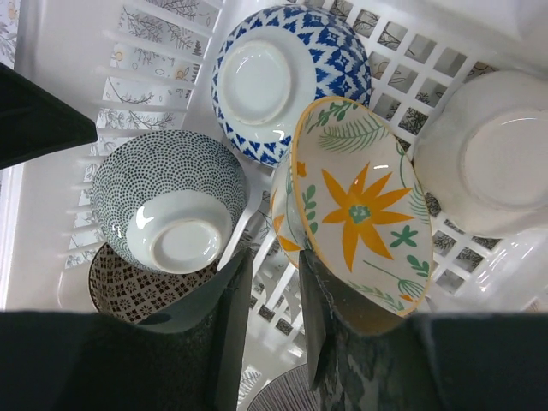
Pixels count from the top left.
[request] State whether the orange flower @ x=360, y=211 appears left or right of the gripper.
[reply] Right.
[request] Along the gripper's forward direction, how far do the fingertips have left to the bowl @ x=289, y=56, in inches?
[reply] 4.4in.
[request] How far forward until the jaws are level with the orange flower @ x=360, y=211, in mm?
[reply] 48mm.
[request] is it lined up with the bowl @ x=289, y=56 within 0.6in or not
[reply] No.
